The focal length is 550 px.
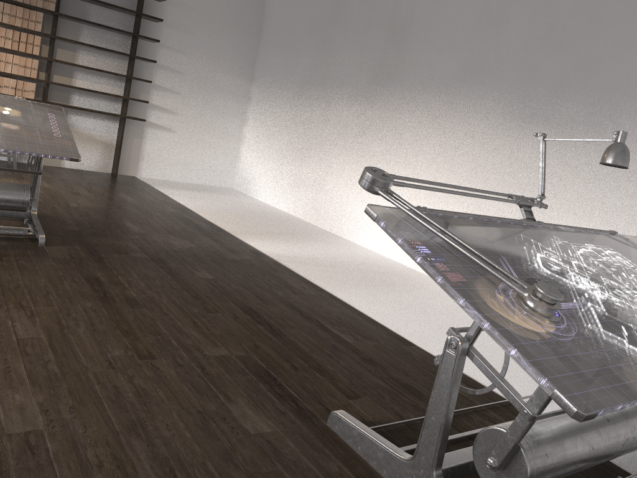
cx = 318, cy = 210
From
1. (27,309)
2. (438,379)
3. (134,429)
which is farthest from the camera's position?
(27,309)

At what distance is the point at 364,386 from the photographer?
2.59 meters

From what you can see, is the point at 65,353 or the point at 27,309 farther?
the point at 27,309

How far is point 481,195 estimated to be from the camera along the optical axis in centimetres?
232

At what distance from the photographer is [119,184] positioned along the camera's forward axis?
22.4ft

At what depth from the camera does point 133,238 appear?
4.40 metres

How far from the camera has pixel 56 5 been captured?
6685mm

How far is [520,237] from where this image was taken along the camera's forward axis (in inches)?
86.9

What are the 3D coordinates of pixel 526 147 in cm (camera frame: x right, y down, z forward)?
(172, -52, 455)

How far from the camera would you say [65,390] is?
2.04 metres

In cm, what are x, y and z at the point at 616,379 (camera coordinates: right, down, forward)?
(78, 44, 144)

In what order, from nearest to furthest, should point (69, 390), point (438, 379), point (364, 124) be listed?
1. point (438, 379)
2. point (69, 390)
3. point (364, 124)

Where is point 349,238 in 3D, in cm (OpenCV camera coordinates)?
(35, 32, 629)

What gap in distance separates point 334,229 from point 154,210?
207cm

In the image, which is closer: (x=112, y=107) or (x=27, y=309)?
(x=27, y=309)

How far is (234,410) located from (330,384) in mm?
544

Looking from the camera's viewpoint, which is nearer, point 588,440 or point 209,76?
point 588,440

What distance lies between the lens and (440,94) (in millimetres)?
5363

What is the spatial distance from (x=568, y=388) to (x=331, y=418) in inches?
42.9

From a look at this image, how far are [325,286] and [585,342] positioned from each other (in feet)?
8.90

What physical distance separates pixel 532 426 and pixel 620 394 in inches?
16.1

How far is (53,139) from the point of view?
12.5 feet

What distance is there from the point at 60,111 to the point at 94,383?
9.22ft
